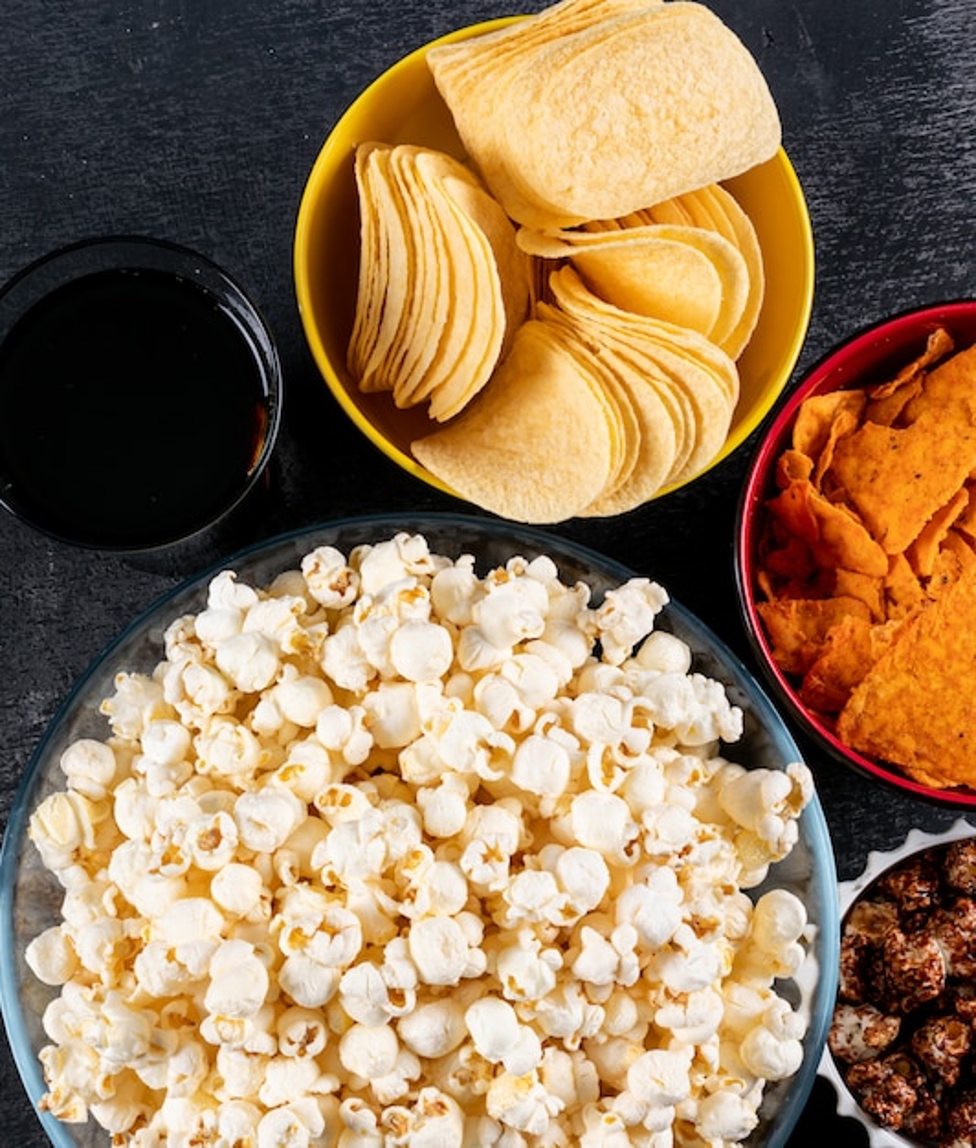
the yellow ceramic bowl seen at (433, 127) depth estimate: 570 millimeters
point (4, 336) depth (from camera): 568 millimeters
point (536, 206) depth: 533 millimeters
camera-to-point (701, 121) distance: 516 millimeters
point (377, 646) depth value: 505 millimeters
